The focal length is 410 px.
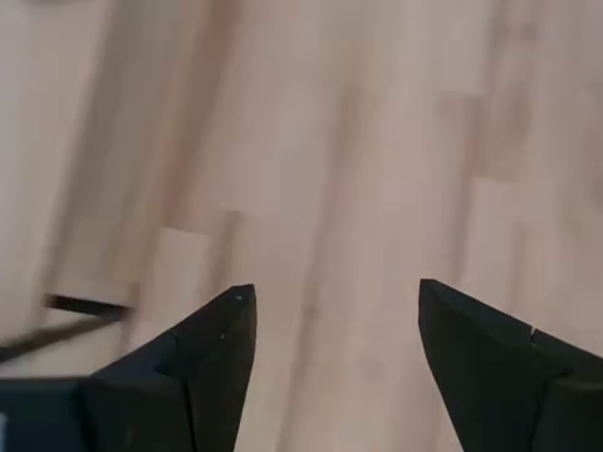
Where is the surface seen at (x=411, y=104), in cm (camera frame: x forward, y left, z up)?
(38.4, -10.4, 11.4)

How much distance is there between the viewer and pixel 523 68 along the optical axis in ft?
1.32

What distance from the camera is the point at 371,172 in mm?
372

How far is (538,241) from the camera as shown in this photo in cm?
38.4

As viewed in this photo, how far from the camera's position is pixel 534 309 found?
0.38 meters

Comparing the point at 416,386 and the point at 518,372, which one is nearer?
the point at 518,372

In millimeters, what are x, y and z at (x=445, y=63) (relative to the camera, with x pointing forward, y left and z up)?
(393, -139, 158)

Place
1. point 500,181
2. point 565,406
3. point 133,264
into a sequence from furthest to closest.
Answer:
point 500,181 > point 133,264 > point 565,406

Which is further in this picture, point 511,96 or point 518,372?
point 511,96

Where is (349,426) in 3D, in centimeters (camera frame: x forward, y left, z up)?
(34.3, -4.1, -17.1)

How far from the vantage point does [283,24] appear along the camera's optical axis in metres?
0.38

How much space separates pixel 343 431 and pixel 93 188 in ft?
0.96

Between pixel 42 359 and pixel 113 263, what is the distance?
0.304 feet

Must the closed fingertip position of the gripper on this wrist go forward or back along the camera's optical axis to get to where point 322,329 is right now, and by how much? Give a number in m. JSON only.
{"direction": "forward", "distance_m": 0.240}

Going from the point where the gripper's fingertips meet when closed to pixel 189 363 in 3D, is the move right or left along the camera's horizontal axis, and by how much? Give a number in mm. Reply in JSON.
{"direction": "left", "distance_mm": 28}

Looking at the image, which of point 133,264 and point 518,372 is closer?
point 518,372

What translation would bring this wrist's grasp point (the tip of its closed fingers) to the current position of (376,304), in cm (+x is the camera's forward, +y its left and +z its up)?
(24.9, -5.5, -4.9)

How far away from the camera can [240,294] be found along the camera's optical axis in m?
0.09

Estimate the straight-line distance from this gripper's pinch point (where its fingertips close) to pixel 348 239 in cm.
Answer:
25.4

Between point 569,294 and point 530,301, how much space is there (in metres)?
0.04

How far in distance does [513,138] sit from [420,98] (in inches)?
3.94

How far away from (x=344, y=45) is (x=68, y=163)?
0.877 ft

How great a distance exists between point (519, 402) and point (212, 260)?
0.992 ft

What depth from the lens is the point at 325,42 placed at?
1.250 feet

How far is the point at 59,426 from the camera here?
35mm

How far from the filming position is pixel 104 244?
33.6cm

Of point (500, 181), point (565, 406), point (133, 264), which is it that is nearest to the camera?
point (565, 406)
